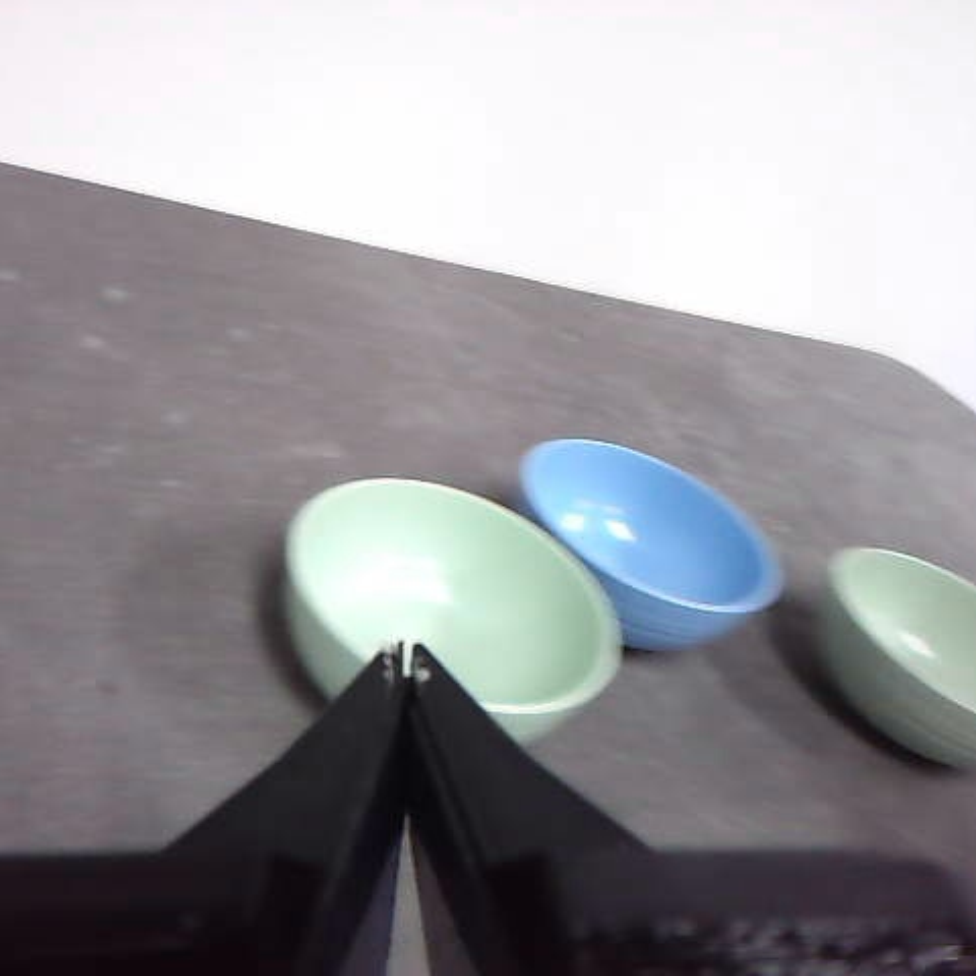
the blue bowl located at (653, 541) approach depth from the jaw tips - 37.1 cm.
sideways move to the blue bowl located at (653, 541) - Right 14.4 cm.
